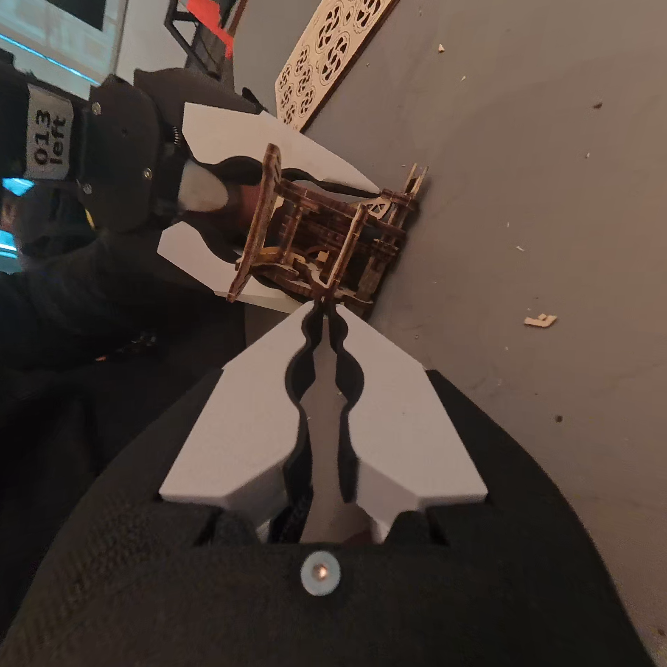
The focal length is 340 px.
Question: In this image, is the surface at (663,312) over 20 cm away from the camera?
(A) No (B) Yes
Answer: (A) No

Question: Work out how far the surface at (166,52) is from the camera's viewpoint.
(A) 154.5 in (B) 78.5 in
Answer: (A) 154.5 in

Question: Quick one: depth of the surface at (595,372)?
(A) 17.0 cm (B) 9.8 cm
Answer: (B) 9.8 cm

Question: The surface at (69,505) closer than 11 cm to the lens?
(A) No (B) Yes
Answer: (A) No

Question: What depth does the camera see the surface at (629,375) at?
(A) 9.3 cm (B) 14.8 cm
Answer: (A) 9.3 cm

